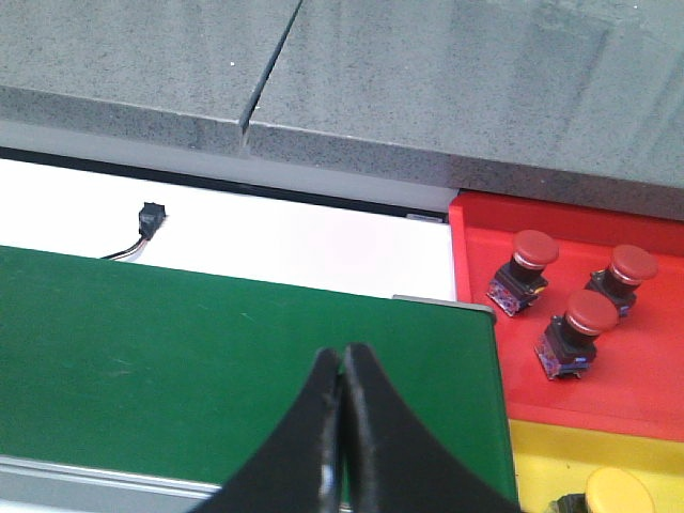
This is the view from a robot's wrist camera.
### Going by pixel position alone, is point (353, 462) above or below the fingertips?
below

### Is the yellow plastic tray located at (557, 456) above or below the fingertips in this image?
below

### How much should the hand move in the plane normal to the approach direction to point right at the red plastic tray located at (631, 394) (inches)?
9.2 inches to the right, 7.7 inches down

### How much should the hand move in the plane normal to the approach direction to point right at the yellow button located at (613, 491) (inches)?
5.9 inches to the right, 6.4 inches down

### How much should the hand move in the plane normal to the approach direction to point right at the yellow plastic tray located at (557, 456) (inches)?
6.1 inches to the right, 8.2 inches down

